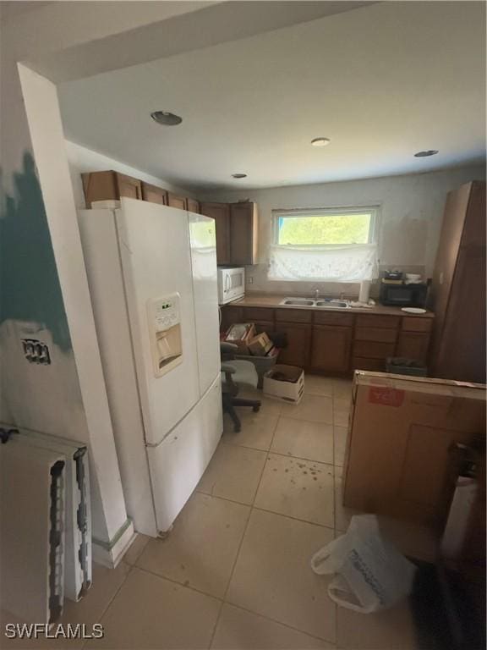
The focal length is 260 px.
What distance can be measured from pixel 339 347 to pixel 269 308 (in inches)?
35.5

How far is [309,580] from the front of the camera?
3.96 feet

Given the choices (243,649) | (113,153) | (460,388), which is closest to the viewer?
(243,649)

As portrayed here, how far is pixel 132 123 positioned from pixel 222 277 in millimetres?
1532

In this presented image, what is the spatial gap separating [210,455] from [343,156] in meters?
2.66

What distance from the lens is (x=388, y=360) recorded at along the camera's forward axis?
2.61 metres

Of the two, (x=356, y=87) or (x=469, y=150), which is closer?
(x=356, y=87)

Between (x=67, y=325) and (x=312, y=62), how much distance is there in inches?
59.0

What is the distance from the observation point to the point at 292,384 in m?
2.51

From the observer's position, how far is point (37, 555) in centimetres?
103

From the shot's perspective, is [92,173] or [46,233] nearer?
[46,233]

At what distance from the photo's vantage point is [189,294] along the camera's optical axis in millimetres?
1419

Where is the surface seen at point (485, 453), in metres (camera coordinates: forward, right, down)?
(1.01, 0.94, 0.50)

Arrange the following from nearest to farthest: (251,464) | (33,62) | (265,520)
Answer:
(33,62)
(265,520)
(251,464)

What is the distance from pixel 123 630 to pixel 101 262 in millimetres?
1472

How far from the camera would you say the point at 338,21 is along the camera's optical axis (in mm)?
929

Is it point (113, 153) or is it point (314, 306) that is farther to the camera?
point (314, 306)

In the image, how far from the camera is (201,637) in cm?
103

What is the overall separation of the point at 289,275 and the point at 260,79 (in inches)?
95.9

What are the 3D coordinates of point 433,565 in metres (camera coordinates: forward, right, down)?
(1.17, 0.85, 1.07)

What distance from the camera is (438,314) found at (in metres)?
2.64

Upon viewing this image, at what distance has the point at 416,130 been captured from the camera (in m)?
1.78

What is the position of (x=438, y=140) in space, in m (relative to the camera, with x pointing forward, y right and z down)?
(1.96, 1.46, -1.37)
